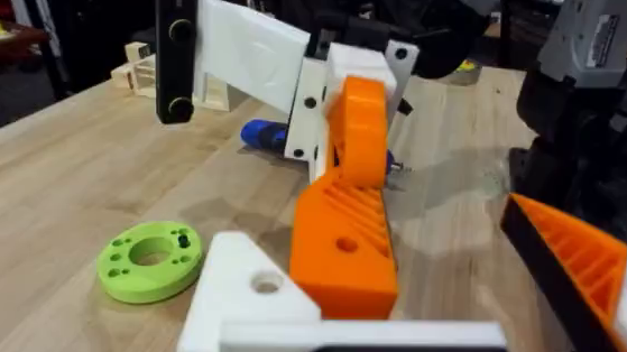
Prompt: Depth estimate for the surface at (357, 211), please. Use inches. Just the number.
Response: 6.7

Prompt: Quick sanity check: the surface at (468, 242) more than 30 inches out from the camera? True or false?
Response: False.

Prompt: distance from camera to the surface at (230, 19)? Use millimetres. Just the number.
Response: 287

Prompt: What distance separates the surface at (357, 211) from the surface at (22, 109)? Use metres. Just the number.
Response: 3.009

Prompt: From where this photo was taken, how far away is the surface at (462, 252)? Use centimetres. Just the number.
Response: 40.4

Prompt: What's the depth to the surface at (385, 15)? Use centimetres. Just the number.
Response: 34.2

